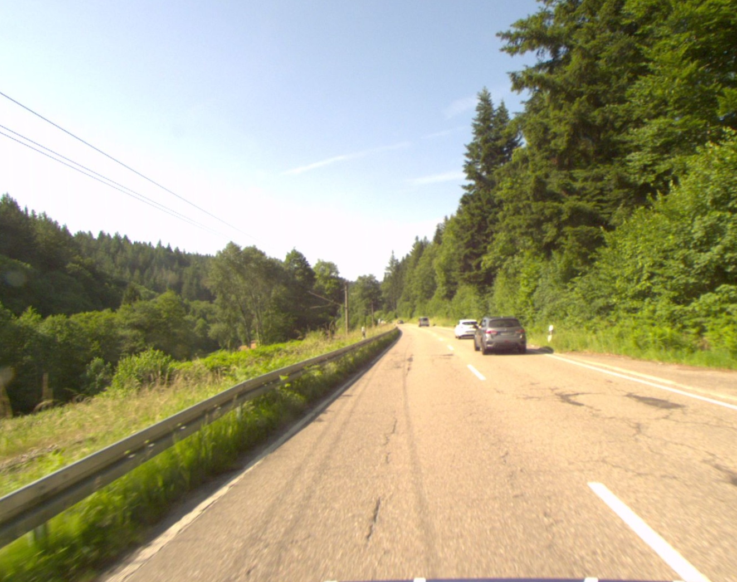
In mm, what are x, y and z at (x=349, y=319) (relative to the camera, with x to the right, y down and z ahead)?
(-1646, 2977, 51494)

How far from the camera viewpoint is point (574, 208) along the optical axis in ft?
81.1

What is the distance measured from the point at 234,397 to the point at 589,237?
70.1 ft

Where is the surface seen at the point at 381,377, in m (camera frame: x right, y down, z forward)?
(0.46, 2.59, 14.90)

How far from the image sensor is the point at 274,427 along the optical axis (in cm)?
784

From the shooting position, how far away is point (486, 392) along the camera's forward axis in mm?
10817

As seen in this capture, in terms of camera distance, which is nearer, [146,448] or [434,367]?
[146,448]

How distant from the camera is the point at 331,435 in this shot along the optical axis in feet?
25.1

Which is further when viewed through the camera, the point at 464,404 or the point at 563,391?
the point at 563,391

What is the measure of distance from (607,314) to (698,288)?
8105 mm

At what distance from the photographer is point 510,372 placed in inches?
563

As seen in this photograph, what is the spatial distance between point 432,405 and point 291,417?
8.69 ft

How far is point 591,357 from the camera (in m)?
17.9

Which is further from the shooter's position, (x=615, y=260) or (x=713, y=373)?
(x=615, y=260)

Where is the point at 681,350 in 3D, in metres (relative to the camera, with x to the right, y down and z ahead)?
(10.08, 1.88, 15.19)

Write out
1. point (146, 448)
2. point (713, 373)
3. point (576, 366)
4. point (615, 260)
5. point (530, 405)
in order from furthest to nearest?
point (615, 260)
point (576, 366)
point (713, 373)
point (530, 405)
point (146, 448)

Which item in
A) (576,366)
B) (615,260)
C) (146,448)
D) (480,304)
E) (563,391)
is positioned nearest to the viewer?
(146,448)

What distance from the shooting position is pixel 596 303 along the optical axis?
924 inches

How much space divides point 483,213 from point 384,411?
5541cm

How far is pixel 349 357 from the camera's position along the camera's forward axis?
61.2ft

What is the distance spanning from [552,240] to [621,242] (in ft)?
33.7

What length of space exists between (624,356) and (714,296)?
3.46 metres

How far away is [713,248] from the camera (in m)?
15.7
